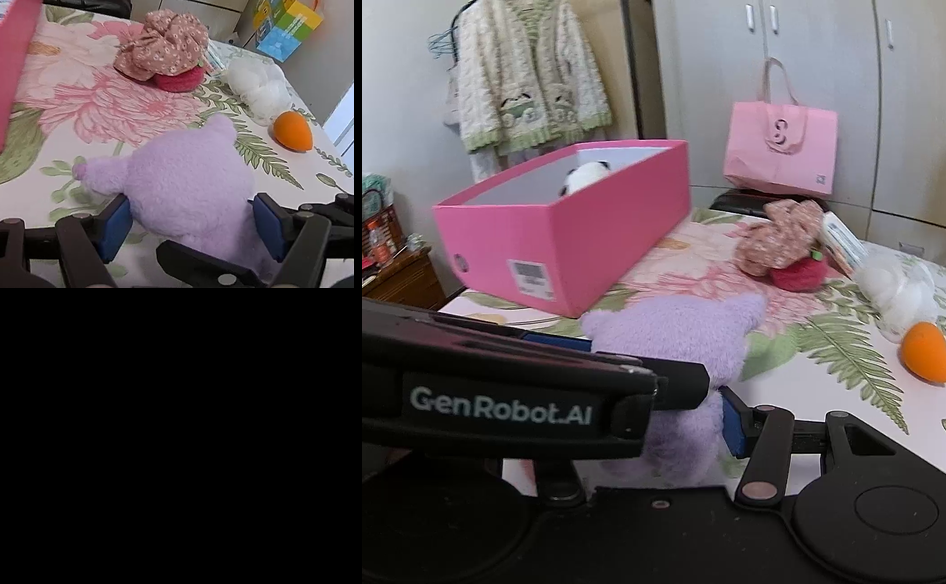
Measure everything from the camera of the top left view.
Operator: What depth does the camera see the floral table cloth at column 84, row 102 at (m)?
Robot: 0.295
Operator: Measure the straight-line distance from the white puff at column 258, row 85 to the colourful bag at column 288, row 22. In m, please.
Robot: 0.544
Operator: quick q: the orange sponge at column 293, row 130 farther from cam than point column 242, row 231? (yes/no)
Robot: yes
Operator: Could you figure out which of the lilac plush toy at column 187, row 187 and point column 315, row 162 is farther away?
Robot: point column 315, row 162
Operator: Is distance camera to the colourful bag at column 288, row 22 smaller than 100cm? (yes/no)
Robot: yes
